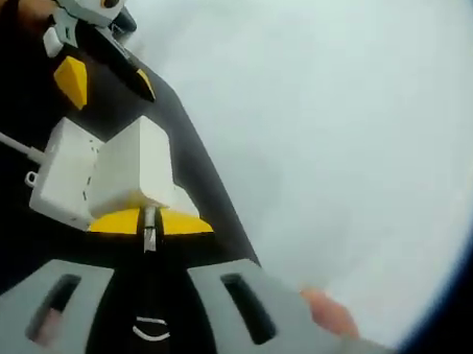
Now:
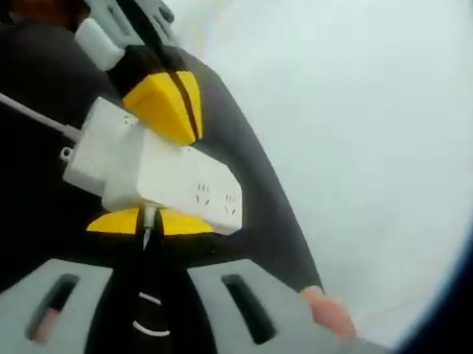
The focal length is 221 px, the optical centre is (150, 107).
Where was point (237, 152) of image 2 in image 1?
[189, 170]
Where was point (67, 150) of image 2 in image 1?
[32, 175]
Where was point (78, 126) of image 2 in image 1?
[42, 149]
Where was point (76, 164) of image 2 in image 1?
[43, 190]
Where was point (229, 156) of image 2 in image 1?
[182, 173]
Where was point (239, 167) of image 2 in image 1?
[191, 185]
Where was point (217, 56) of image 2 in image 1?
[174, 69]
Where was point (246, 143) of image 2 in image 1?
[198, 160]
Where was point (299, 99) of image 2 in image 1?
[252, 120]
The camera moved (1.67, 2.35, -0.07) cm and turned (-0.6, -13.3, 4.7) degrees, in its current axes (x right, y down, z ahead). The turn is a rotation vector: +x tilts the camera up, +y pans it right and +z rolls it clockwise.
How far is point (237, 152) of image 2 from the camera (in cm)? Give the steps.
In image 1: (189, 170)
Lens distortion: too large to triangulate
Depth by eye ≈ 40.6 cm
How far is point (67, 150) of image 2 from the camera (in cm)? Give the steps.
In image 1: (32, 175)
Lens distortion: too large to triangulate
Depth by eye ≈ 18.4 cm
